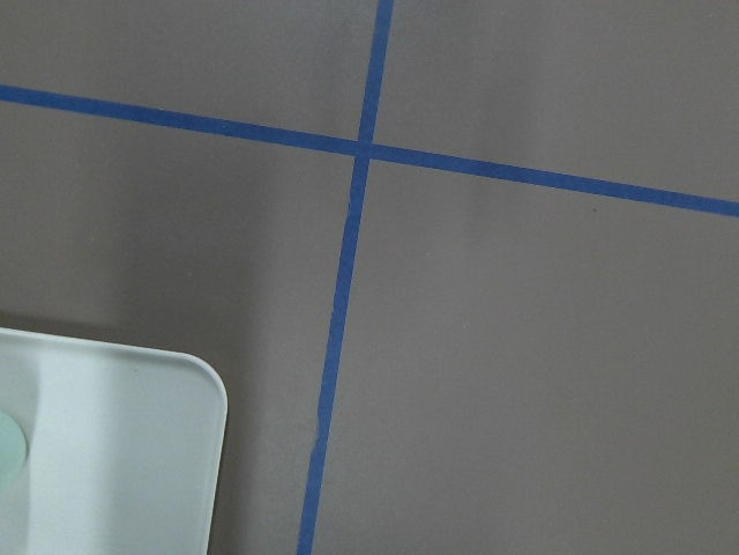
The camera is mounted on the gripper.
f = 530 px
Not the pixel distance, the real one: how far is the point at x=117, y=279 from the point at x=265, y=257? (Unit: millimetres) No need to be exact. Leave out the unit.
98
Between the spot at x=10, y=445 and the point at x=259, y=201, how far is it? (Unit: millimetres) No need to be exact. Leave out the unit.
229
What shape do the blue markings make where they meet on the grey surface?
cross
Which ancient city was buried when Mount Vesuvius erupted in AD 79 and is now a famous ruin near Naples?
Pompeii
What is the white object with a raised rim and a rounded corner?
a tray
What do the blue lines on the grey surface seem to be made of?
blue tape
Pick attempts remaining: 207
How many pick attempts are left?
207 attempts
